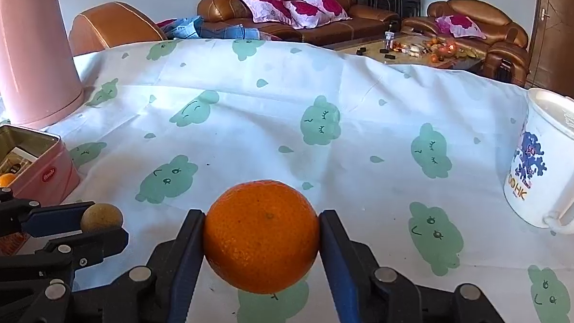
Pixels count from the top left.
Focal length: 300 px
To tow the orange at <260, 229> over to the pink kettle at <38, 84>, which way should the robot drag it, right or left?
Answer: Left
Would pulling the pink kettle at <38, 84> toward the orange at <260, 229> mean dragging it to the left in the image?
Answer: No
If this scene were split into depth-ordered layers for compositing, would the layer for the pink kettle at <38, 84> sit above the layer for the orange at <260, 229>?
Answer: No
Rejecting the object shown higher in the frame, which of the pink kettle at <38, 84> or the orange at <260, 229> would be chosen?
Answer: The orange
